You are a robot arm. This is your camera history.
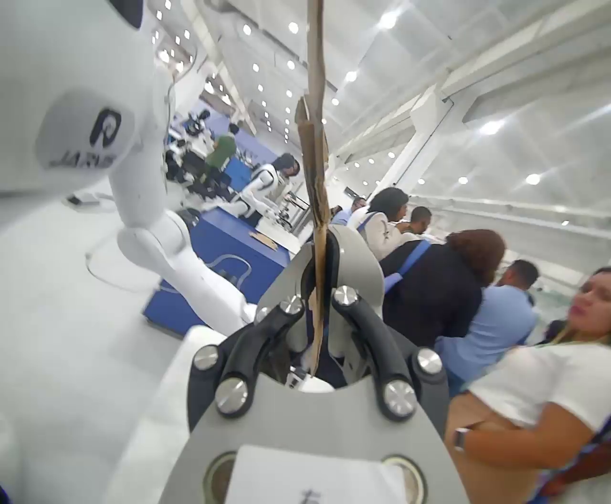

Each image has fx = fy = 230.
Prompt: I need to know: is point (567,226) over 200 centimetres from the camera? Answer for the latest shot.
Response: yep

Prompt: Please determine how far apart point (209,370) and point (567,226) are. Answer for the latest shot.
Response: 471 centimetres

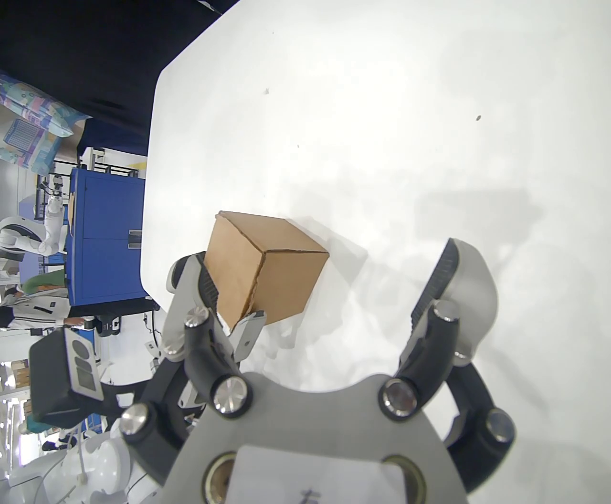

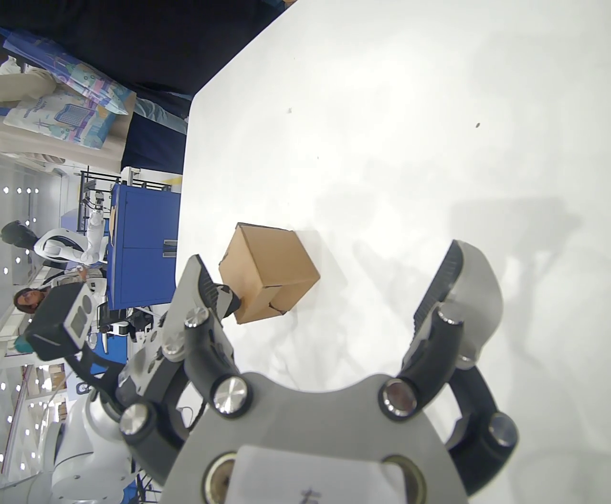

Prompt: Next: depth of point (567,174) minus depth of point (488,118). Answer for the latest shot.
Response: -3 centimetres

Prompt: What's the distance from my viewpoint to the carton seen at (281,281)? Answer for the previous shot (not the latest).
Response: 19 centimetres

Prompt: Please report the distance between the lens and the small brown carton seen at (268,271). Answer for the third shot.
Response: 24 centimetres

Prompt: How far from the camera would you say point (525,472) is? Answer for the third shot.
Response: 14 centimetres

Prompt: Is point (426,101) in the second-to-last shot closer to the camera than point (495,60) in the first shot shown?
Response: yep

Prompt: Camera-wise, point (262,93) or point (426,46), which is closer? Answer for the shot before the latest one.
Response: point (426,46)

